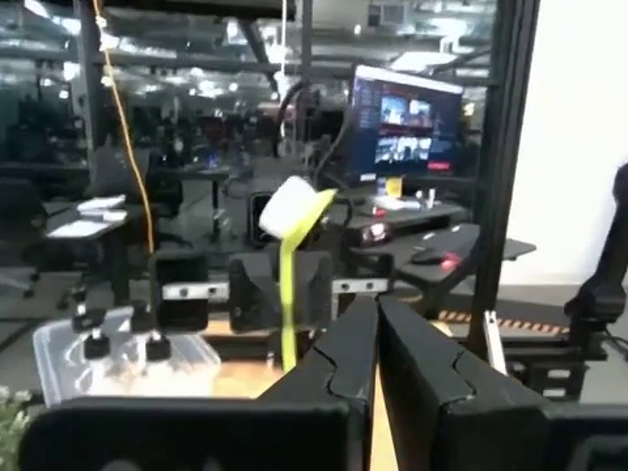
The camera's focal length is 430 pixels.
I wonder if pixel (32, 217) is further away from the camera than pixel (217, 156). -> No.
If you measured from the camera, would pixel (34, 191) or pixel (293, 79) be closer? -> Pixel (34, 191).
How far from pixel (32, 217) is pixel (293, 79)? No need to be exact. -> 2.2 metres.
